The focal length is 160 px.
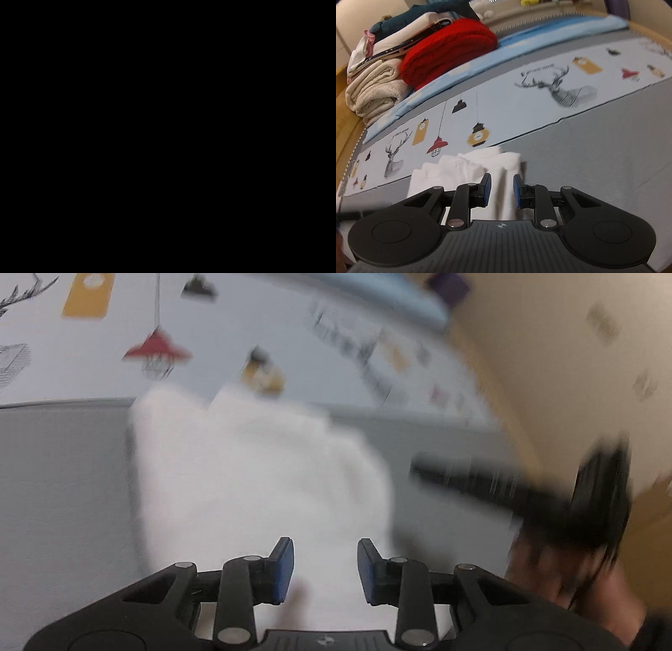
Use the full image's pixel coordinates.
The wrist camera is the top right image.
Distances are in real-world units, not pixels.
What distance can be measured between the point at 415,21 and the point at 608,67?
101.6 centimetres

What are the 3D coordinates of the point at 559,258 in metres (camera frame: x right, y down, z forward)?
(0.018, 0.038, 0.038)

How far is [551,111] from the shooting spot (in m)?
0.355

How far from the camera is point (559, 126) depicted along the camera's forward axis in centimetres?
32.1

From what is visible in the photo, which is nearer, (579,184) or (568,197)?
(568,197)

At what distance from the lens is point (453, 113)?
517 millimetres

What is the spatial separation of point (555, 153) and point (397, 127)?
29.06 inches

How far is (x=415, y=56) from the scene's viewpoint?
67.3 cm

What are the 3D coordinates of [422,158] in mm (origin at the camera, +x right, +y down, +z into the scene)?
(-240, 54, 430)

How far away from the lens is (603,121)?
28.3 centimetres

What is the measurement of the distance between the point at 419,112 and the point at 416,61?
33.0cm

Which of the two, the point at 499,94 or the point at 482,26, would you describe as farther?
the point at 482,26

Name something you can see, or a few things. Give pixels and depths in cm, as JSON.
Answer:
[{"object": "light blue strip", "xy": [536, 37], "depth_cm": 65.0}, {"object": "red knit", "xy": [449, 48], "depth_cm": 69.2}, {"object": "grey sheet", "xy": [598, 159], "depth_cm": 24.1}]

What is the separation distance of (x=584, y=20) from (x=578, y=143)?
0.994 meters

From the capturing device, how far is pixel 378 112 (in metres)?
0.865

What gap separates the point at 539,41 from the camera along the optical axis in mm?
614

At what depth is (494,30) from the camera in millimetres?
1079
